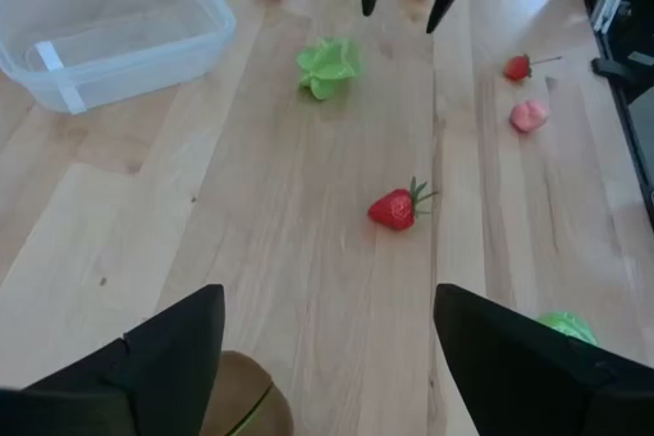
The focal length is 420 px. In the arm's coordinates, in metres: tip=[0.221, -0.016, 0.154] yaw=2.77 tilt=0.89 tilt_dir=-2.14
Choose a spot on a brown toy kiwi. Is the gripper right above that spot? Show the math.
Brown toy kiwi: at (246, 434)
Where the gripper would land: (262, 386)
Offset right in the image ≈ -0.007 m
Offset up in the image ≈ -0.022 m
Image right, in the arm's axes = (cos(yaw), sin(yaw)) = (cos(2.77), sin(2.77)) = (-0.932, 0.363)
Image up, in the arm's axes = (-sin(yaw), cos(yaw)) = (-0.363, -0.932)
Move = offset right × image right + offset up × image up = -0.007 × (-0.932, 0.363) + (-0.022) × (-0.363, -0.932) = (0.015, 0.018) m
New position = tip + move = (0.221, -0.016) + (0.015, 0.018) = (0.236, 0.002) m
Distance to move = √(0.015² + 0.018²) = 0.023 m
Lined up (within 0.02 m)? 0.023 ≥ 0.02, so no
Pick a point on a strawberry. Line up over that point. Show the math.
Strawberry: at (393, 211)
Where the gripper would land: (262, 386)
Offset right in the image ≈ 0.098 m
Offset up in the image ≈ 0.132 m
Image right, in the arm's axes = (cos(yaw), sin(yaw)) = (cos(2.77), sin(2.77)) = (-0.932, 0.363)
Image up, in the arm's axes = (-sin(yaw), cos(yaw)) = (-0.363, -0.932)
Move = offset right × image right + offset up × image up = 0.098 × (-0.932, 0.363) + 0.132 × (-0.363, -0.932) = (-0.139, -0.087) m
New position = tip + move = (0.221, -0.016) + (-0.139, -0.087) = (0.082, -0.103) m
Distance to move = √((-0.139)² + (-0.087)²) = 0.164 m
Already lined up (within 0.02 m)? 0.164 ≥ 0.02, so no
